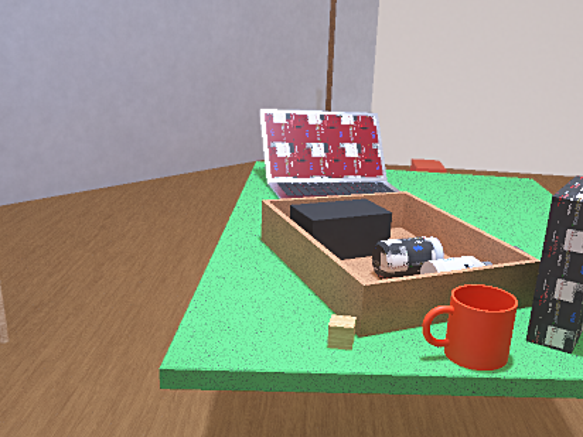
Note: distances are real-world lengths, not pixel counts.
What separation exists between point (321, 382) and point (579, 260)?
1.162ft

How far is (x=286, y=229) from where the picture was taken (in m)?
1.048

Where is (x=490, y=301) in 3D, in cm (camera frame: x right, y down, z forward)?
(25.8, 10.8, 79.6)

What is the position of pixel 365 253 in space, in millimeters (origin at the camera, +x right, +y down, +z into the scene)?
(129, 61, 1098)

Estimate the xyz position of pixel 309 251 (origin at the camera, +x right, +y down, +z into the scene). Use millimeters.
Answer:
(27, 49, 963)

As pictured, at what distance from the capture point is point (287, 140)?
157.1cm

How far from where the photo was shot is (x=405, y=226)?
1.253 meters

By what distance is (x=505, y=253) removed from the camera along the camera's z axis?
96.6 centimetres

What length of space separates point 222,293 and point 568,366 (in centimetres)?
49.4

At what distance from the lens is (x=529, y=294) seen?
916mm

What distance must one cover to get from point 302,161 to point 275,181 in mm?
86

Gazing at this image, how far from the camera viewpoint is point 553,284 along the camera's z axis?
30.64 inches

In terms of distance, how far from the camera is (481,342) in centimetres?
73.2

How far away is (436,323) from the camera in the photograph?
86.4 centimetres

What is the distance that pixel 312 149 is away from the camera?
157.8cm
